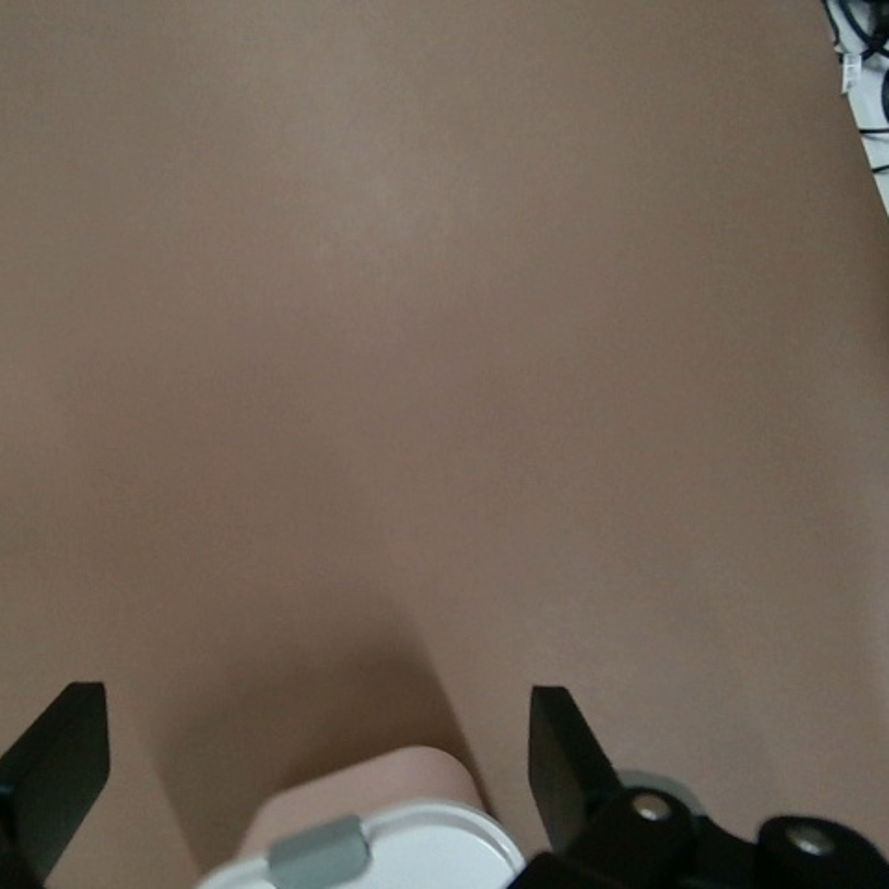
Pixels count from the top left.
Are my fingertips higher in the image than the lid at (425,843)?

Yes.

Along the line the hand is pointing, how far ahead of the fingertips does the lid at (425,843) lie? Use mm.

The gripper's remaining advance to be level with the lid at (425,843) is 264 millimeters.

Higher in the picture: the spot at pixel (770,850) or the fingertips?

The fingertips are higher in the picture.

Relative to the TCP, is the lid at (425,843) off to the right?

Yes.

